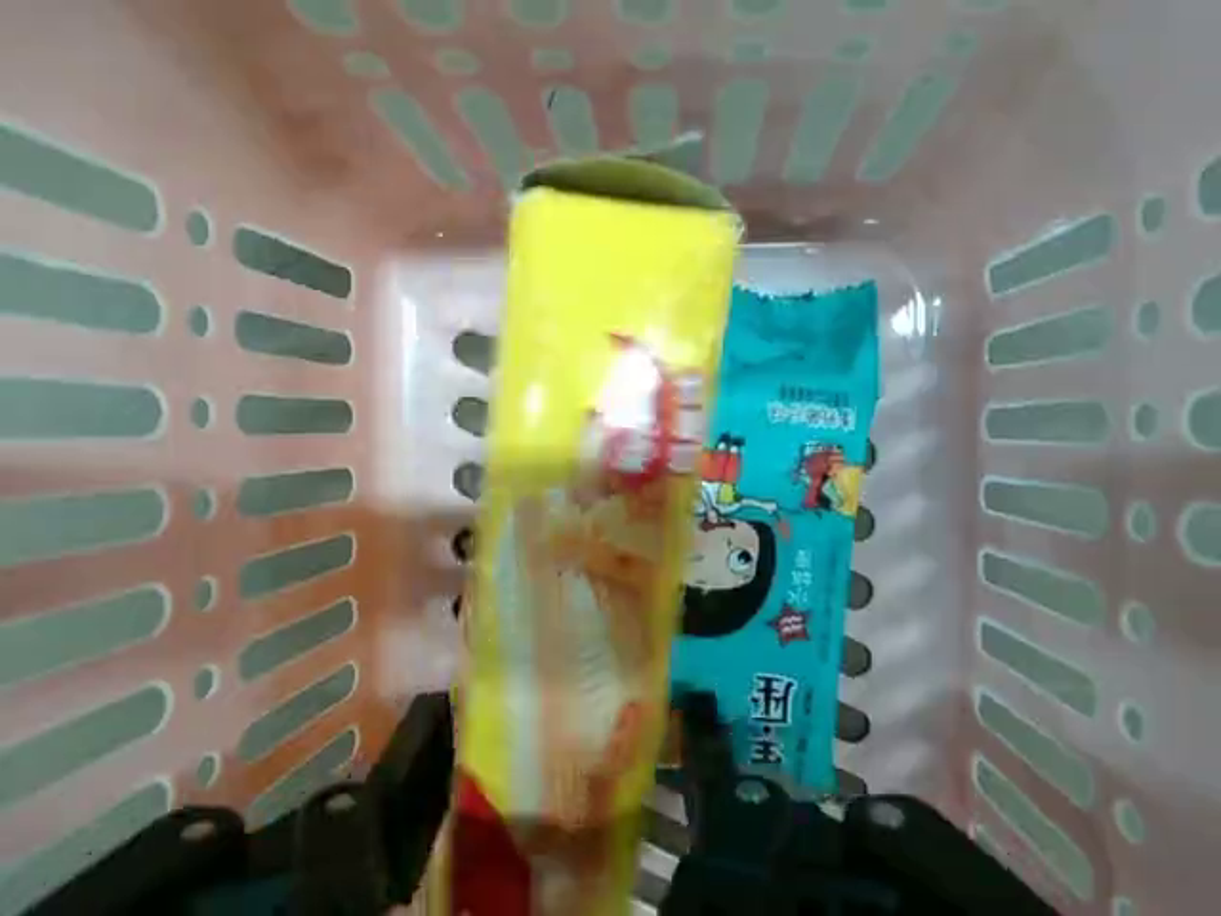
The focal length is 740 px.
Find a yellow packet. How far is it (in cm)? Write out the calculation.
Location: (594, 518)
Edges: (478, 529), (688, 555)
Size in pixels = √((688 − 478)² + (555 − 529)²) = 212 px
Actual size ≈ 3.1 cm
Depth = focal length × actual size ÷ size in pixels = 740 × 3.1 ÷ 212 = 10.8 cm
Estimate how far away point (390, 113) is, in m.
0.145
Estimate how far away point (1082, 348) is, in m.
0.136
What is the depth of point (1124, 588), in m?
0.124
